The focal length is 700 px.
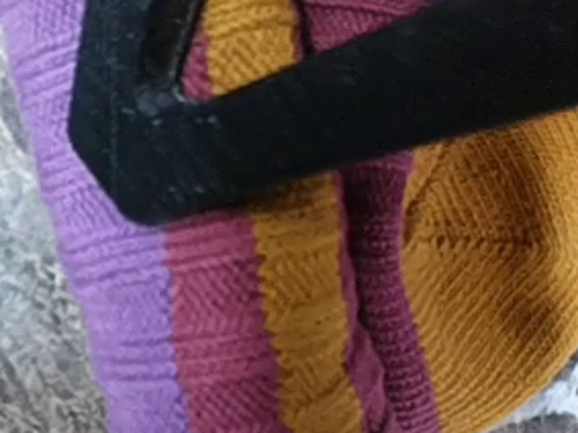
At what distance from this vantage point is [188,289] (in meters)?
0.076

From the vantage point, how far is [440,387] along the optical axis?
10.3 centimetres

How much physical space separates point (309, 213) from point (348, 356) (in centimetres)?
1.9

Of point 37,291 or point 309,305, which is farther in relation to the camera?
point 37,291

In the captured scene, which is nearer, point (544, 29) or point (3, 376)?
point (544, 29)

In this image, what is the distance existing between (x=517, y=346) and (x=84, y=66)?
3.05 inches

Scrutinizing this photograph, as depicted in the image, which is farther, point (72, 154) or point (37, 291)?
point (37, 291)

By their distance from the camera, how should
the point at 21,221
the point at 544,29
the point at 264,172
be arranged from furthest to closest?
the point at 21,221 → the point at 264,172 → the point at 544,29

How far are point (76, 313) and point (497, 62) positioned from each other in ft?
0.261

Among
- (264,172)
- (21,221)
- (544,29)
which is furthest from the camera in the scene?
(21,221)

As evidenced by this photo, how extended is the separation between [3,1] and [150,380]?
50 mm

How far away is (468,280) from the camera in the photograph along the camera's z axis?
0.343 ft

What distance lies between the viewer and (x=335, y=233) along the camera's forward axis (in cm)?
8.1

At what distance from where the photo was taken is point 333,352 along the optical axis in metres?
0.082

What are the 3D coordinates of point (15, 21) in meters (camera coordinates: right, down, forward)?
(-0.033, -0.024, 0.079)

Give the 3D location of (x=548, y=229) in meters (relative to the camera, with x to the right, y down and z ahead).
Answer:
(0.041, 0.002, 0.105)

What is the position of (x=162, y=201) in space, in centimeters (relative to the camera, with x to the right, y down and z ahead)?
(-1.3, -0.2, 7.4)

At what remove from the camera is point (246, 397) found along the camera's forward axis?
0.252 feet

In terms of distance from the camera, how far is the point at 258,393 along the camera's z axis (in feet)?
0.253

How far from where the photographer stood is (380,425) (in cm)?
9.3

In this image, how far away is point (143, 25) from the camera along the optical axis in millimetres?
63

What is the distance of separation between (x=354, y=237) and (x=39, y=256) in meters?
0.048
